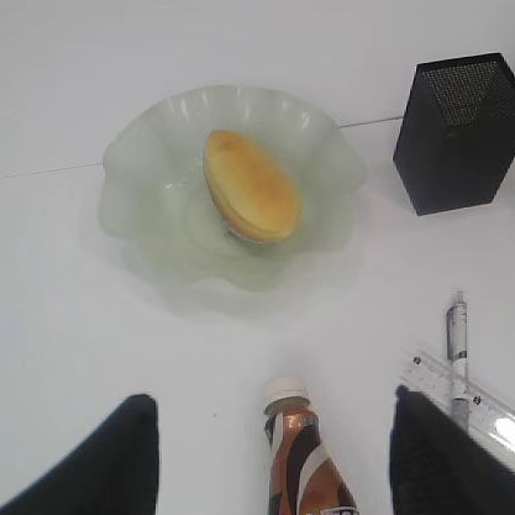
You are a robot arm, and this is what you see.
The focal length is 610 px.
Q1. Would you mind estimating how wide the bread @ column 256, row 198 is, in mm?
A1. Something like 60 mm.

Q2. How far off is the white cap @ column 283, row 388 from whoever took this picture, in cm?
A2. Looks like 41.9 cm.

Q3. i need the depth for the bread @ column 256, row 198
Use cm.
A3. The bread @ column 256, row 198 sits about 47.7 cm away.

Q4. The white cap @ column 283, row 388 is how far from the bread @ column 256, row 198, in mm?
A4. About 152 mm, straight-line.

